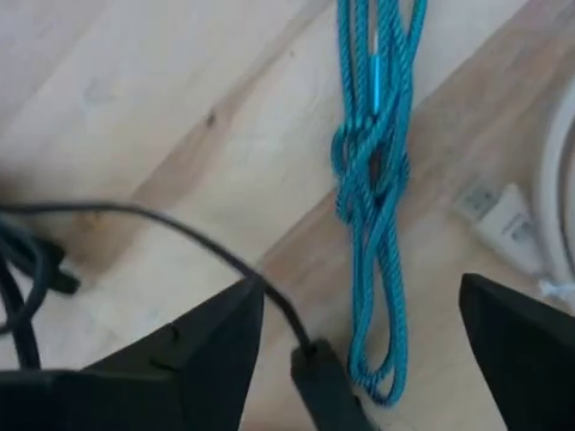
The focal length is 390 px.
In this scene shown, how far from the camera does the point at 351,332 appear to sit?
14.2cm

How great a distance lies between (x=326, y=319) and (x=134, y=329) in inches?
2.99

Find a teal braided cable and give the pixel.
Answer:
(375, 180)

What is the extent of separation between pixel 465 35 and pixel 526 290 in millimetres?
88

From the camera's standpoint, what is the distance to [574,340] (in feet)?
0.20

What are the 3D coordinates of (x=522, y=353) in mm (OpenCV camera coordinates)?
(48, 28, 73)

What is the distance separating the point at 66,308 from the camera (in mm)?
161

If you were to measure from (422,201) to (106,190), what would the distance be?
113mm

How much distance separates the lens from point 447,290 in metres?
0.13

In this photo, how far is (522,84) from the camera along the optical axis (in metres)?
0.11

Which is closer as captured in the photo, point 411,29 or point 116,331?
point 411,29

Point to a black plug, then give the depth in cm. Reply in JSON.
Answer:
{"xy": [319, 377], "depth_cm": 13.0}

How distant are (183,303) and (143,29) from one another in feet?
0.32

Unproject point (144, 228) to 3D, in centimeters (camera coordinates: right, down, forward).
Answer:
(-5.2, 0.5, 14.8)

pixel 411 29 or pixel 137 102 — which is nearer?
pixel 411 29

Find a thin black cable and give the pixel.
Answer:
[10, 256]

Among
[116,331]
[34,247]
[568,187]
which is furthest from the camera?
[116,331]

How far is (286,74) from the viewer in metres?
0.13

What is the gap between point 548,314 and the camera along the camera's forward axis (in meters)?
0.07

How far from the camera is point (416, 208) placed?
0.421 ft
